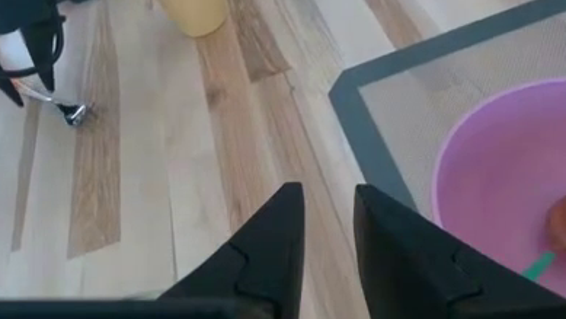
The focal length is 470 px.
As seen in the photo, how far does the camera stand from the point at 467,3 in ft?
1.377

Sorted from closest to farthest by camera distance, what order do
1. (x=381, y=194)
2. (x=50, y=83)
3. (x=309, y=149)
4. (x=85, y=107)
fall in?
(x=381, y=194), (x=309, y=149), (x=50, y=83), (x=85, y=107)

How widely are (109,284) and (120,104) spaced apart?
0.187m

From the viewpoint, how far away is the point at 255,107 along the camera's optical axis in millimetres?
417

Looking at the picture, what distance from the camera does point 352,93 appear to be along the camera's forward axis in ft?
1.296

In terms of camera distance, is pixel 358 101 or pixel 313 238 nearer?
pixel 313 238

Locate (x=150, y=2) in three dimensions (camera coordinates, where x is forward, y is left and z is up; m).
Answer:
(0.559, 0.160, 0.189)

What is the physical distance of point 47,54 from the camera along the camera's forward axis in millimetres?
402

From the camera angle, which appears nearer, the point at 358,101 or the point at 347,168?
the point at 347,168

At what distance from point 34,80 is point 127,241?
242 millimetres

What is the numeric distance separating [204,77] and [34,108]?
19.4 cm

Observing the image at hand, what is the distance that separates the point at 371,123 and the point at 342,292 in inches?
5.29

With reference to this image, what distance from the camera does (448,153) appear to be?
0.262 meters

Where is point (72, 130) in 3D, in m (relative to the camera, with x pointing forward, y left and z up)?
(0.464, 0.207, 0.029)

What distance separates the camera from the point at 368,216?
0.092 m

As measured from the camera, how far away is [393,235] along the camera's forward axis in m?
0.080

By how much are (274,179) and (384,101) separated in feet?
0.360

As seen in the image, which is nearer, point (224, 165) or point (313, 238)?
point (313, 238)

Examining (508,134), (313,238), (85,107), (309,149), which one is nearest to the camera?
(508,134)

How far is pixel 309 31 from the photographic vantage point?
454mm

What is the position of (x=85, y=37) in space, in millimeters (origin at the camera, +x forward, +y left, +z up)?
(551, 234, 145)

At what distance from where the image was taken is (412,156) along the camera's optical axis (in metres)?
0.347

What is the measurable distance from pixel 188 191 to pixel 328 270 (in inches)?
5.24
